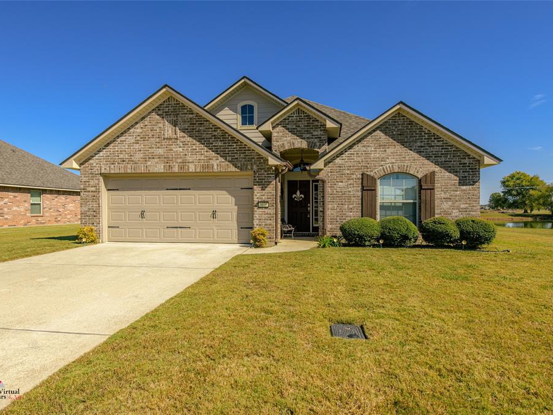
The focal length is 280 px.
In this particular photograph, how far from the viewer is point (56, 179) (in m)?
23.0

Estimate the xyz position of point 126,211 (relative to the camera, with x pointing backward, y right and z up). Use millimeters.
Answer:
(-11328, -6093, -141)

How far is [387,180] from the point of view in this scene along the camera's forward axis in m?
11.1

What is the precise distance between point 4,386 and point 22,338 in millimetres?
1053

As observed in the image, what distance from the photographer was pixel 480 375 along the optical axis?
2635mm

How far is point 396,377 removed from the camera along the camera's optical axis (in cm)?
261

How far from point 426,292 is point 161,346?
431 cm

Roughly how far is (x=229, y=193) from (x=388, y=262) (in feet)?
20.6

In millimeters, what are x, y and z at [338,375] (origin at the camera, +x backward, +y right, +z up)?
(-2626, 584, -1571)

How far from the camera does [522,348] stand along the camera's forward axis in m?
3.11

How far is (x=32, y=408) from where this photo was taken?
2.20 meters

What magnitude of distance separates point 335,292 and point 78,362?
3.71 meters

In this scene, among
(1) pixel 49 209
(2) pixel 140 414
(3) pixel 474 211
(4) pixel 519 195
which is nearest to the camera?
(2) pixel 140 414

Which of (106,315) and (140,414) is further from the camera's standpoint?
(106,315)

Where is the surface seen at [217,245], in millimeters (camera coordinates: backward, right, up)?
(-10432, -2214, -1424)

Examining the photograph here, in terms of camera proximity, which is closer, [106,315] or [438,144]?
[106,315]

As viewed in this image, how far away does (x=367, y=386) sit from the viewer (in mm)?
2471

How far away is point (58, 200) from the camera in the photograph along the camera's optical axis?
72.9 ft

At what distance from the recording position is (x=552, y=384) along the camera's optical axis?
252 centimetres

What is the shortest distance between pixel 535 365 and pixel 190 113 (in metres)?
11.1

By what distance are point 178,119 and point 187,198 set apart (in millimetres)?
3076

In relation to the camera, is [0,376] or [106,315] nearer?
[0,376]

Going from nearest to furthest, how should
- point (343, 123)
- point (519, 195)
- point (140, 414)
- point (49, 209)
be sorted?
point (140, 414), point (343, 123), point (49, 209), point (519, 195)
